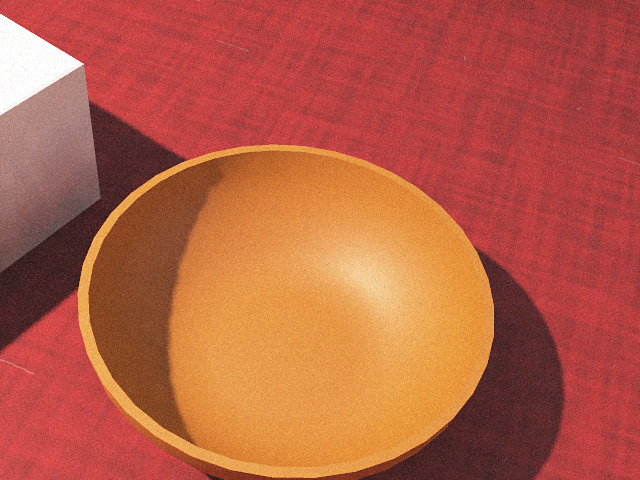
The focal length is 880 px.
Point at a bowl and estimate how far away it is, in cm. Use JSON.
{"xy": [285, 314], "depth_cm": 30.4}
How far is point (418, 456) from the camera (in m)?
0.278
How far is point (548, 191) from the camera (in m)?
0.363
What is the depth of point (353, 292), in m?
0.311
